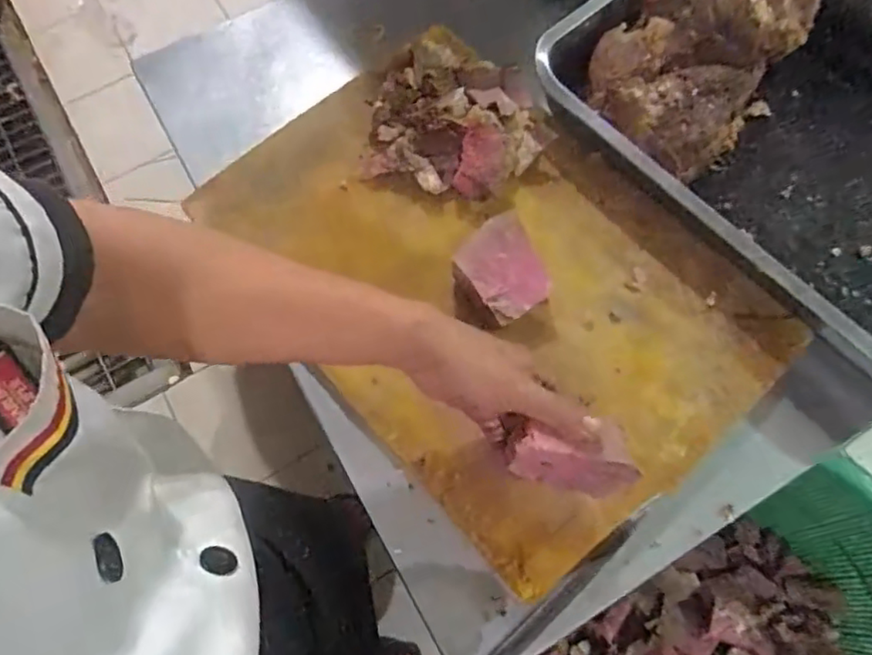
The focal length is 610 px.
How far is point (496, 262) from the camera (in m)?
0.490
